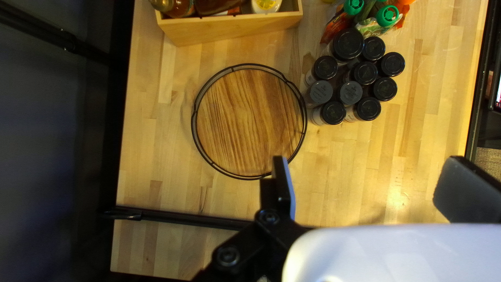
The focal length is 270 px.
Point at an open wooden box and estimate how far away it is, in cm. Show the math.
Pixel: (230, 31)
Edges: (162, 30), (301, 17)
Size in pixels = √((301 - 162)² + (30 - 17)²) = 140 px
Physical size ≈ 27.1 cm
Distance = focal length · physical size / size in pixels = 270 · 27.1 / 140 = 52.3 cm
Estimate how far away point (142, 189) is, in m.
0.62
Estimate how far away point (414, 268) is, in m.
0.07
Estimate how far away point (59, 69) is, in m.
0.62
